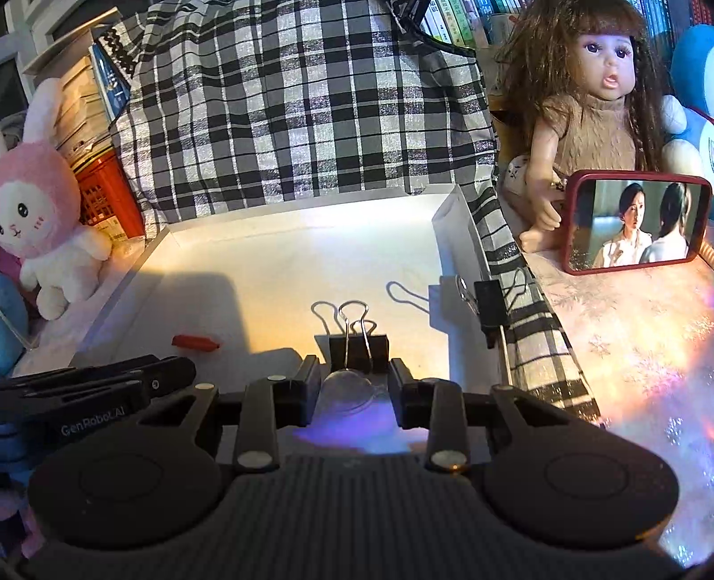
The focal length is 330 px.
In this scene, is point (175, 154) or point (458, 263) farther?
point (175, 154)

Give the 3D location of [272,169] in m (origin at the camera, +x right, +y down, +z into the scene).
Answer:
(-0.078, -0.111, 0.301)

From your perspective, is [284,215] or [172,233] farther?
[172,233]

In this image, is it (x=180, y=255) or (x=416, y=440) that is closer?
(x=416, y=440)

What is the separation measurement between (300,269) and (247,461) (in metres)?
0.22

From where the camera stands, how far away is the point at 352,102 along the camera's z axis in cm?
27.4

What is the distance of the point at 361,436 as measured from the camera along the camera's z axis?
160 mm

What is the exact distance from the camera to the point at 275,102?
0.28 m

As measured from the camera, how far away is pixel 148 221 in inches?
13.40

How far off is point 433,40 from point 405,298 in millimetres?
215

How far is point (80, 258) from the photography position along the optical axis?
330mm

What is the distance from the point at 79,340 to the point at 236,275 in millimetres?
211

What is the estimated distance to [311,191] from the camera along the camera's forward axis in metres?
0.31

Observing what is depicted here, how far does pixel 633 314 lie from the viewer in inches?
6.76

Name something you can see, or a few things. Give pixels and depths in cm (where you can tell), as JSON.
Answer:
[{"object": "doll", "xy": [593, 103], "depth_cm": 19.2}, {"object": "black binder clip", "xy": [357, 348], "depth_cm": 18.3}, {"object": "red phone", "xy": [637, 221]}, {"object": "checked cloth", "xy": [290, 112], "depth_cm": 27.9}]

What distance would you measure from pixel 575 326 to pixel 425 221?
0.15 meters

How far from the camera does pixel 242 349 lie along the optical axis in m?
0.22

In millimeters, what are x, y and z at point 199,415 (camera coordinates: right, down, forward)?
(-37, 31, 69)
